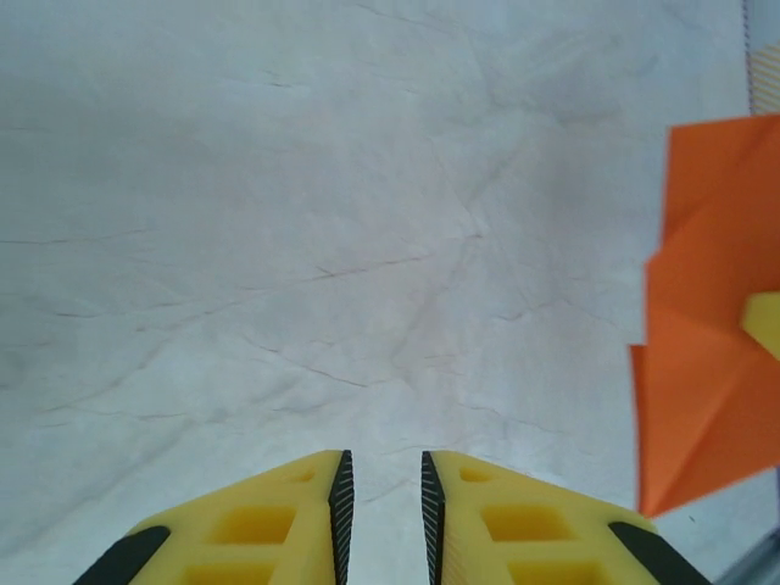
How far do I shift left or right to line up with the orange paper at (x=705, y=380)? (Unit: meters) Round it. Right by 0.14 m
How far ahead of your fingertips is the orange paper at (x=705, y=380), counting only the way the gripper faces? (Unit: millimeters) About 100 mm
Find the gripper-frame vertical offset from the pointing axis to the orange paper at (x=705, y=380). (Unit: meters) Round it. Down by 0.05 m
